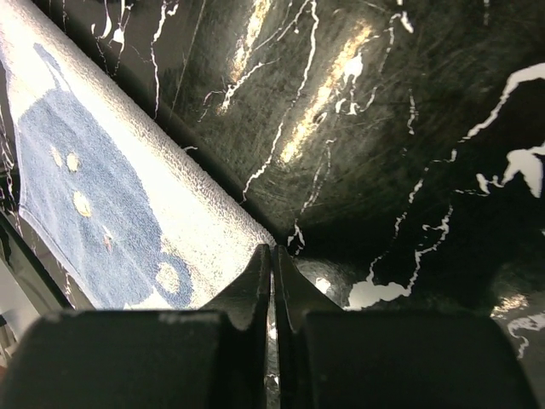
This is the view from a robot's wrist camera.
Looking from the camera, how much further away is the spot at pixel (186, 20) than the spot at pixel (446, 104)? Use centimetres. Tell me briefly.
Something like 4.6 centimetres.

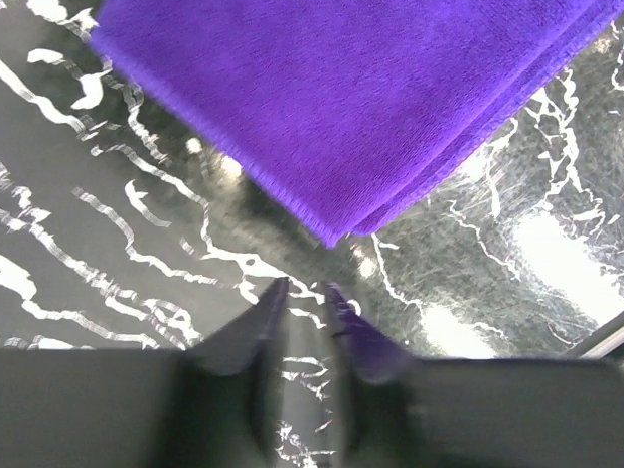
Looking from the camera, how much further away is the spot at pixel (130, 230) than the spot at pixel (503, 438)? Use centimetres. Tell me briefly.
Something like 16.7 centimetres.

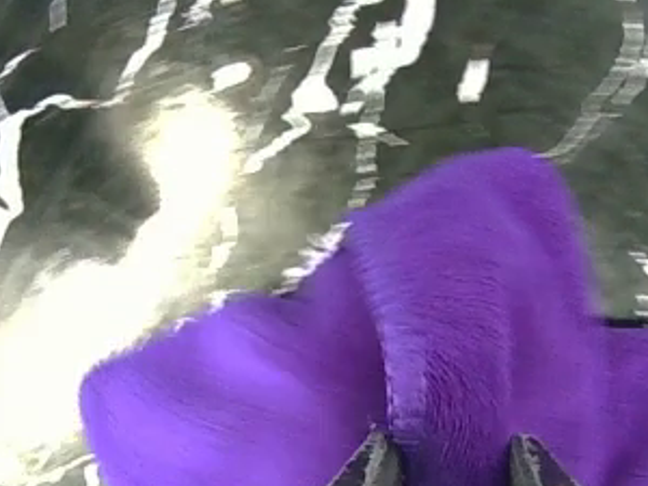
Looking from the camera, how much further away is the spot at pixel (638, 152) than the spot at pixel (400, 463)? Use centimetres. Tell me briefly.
Something like 6.5 centimetres.

